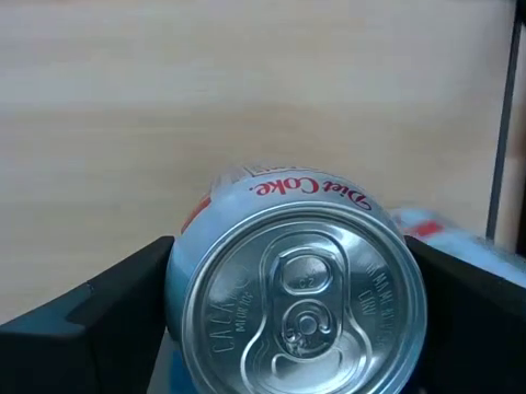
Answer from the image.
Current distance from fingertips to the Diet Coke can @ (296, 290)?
1.1 in

